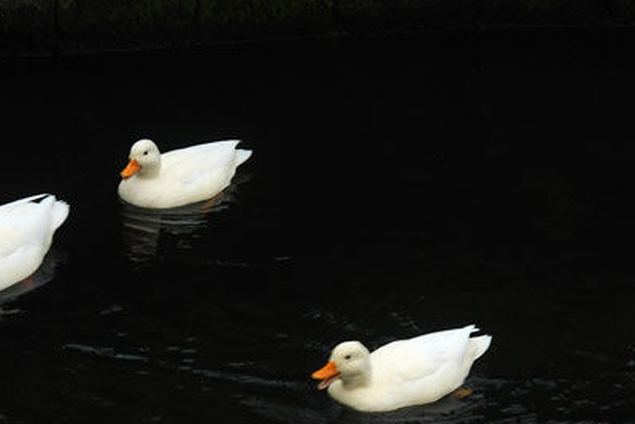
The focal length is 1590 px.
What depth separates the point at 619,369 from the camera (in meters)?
7.54

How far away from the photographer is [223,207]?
31.8 ft

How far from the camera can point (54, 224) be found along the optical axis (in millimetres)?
9071

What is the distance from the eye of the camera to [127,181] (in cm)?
971

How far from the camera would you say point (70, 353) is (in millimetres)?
7723

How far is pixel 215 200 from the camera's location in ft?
32.2

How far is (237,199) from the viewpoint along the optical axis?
9802 millimetres

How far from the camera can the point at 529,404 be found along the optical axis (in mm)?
7196

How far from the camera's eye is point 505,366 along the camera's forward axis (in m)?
7.59
